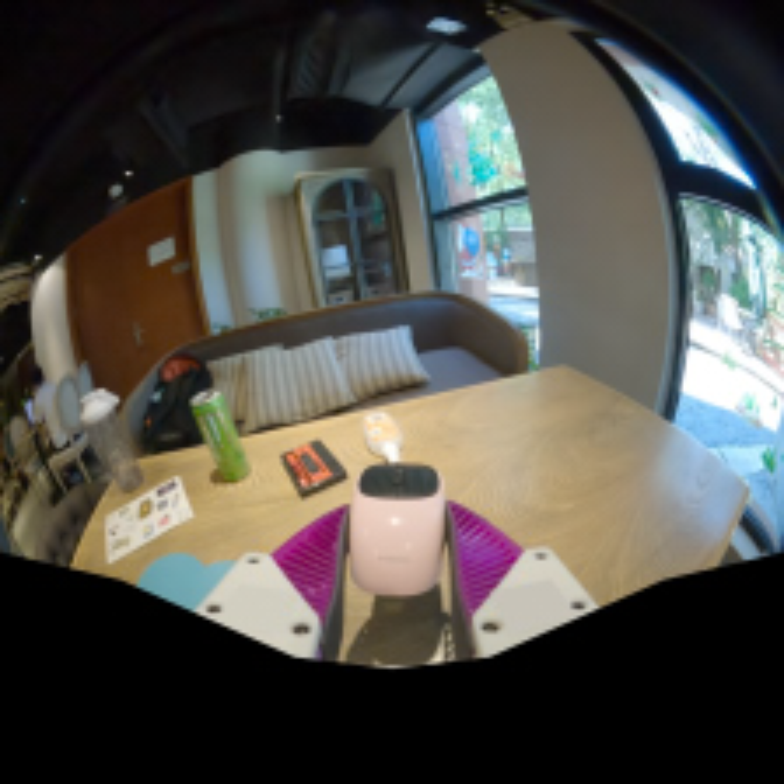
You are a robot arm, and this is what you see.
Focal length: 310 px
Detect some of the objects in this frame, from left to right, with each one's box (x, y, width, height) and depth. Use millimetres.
brown sofa: [119, 290, 409, 162]; 1499 mm
blue coaster: [136, 553, 98, 56]; 258 mm
black backpack: [144, 354, 70, 101]; 1052 mm
green can: [189, 388, 59, 95]; 409 mm
striped pillow: [245, 336, 112, 98]; 1191 mm
black and orange box: [280, 441, 66, 56]; 455 mm
glass door cabinet: [294, 168, 112, 136]; 2278 mm
striped pillow: [336, 326, 94, 73]; 1267 mm
white and orange object: [364, 410, 38, 52]; 511 mm

